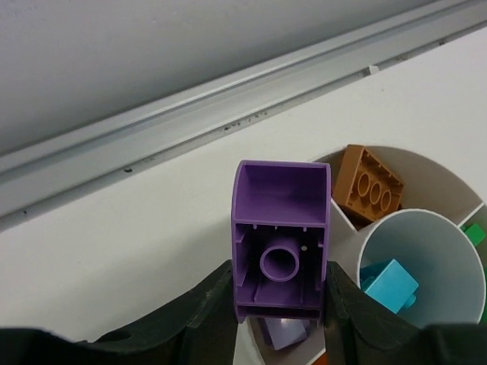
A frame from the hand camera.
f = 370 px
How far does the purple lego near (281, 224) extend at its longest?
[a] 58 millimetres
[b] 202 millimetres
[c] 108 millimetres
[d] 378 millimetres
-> a
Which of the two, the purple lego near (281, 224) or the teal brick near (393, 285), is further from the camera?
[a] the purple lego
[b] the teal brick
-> b
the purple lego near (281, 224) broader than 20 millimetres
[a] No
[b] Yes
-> b
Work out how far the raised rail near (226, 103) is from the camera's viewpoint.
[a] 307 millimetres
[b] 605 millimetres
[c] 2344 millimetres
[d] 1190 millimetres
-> a
